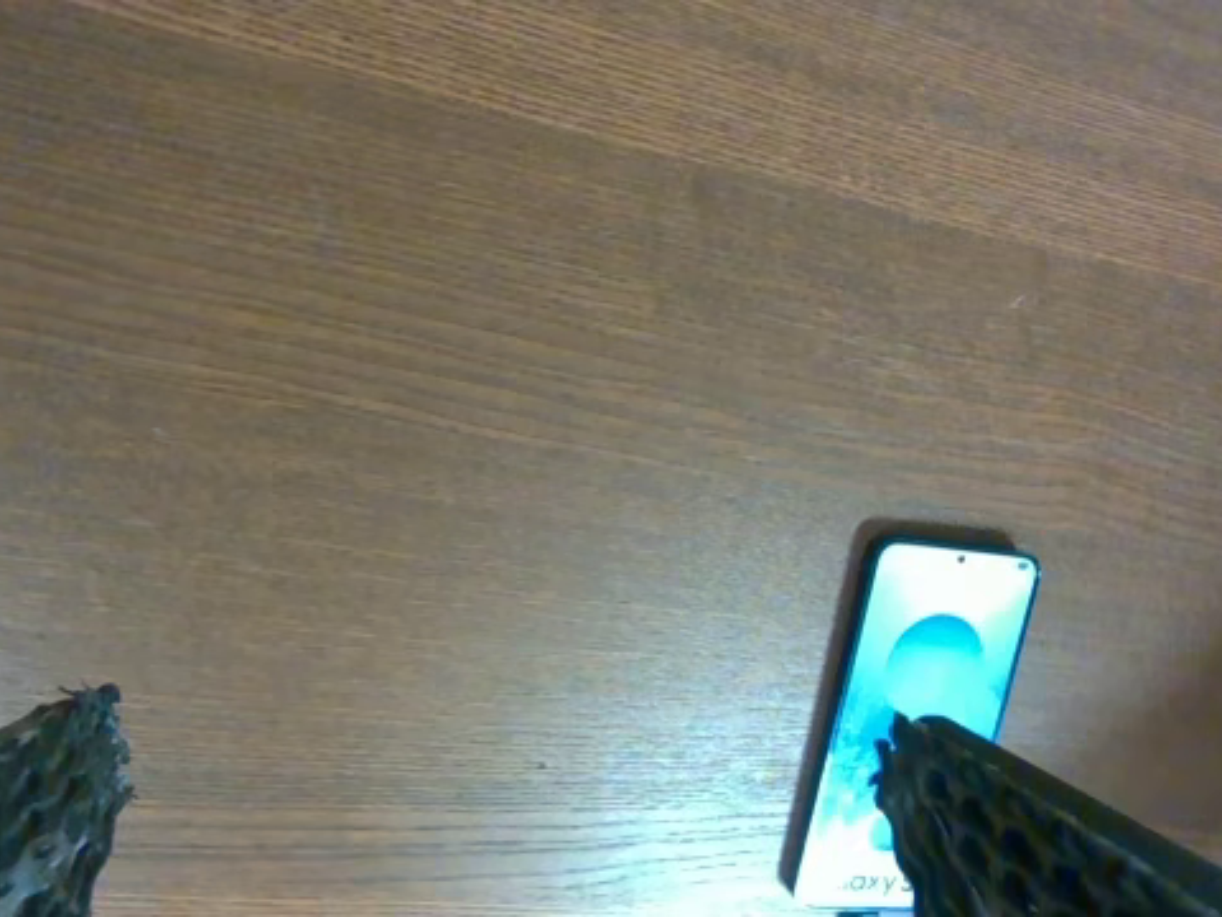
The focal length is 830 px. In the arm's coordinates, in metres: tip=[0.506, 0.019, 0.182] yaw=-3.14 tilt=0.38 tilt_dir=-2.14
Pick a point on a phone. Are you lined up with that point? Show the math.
Phone: at (950, 594)
Where the gripper would land: (397, 483)
Gap right in the image ≈ 0.213 m
Gap up in the image ≈ -0.048 m
Image right, in the arm's axes = (cos(yaw), sin(yaw)) = (cos(-3.14), sin(-3.14)) = (-1.000, -0.002)
Image up, in the arm's axes = (-sin(yaw), cos(yaw)) = (0.002, -1.000)
Move = gap right · image right + gap up · image up = 0.213 · (-1.000, -0.002) + (-0.048) · (0.002, -1.000) = (-0.213, 0.048) m
Target = tip + move = (0.506, 0.019) + (-0.213, 0.048) = (0.293, 0.067) m
Length of the move = √((-0.213)² + 0.048²) = 0.218 m
Lined up (within 0.02 m)? 0.218 ≥ 0.02, so no
